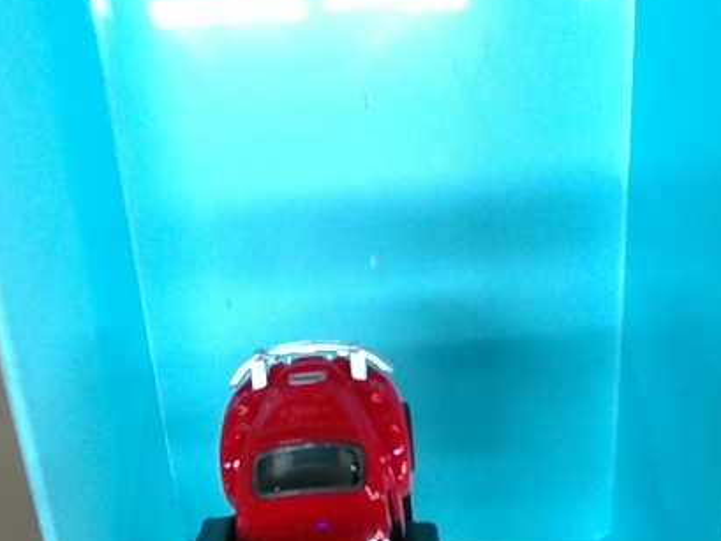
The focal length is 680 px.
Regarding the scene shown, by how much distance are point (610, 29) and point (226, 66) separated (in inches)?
6.23

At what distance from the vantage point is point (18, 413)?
0.221 metres

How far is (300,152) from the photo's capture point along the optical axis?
0.971 ft

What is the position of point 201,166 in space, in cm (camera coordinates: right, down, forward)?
(-6.8, -4.4, 29.8)

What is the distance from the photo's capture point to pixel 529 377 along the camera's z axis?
1.042 feet

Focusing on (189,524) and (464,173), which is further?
(189,524)

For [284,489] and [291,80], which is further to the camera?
[291,80]

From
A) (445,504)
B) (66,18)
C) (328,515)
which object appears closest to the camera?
(328,515)

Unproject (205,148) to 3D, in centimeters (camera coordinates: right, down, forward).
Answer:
(-6.6, -5.2, 29.6)

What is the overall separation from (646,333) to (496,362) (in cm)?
6.7

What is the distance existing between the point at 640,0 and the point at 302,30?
13.6cm

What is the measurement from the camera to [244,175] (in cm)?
29.9

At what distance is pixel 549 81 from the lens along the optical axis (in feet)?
0.942

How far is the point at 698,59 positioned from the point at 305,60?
0.148 metres

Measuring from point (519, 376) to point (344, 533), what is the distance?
0.196 metres

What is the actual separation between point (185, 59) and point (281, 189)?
0.215 feet

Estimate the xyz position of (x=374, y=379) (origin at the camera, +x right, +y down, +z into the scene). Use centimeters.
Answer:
(0.4, 2.7, 16.7)

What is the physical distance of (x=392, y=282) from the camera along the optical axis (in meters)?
0.308

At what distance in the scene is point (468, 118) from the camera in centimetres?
29.2

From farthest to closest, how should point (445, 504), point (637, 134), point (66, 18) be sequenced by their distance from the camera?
point (445, 504), point (637, 134), point (66, 18)

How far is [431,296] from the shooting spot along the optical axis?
31.0cm

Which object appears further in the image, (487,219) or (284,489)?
(487,219)

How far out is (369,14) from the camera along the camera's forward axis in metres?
0.283
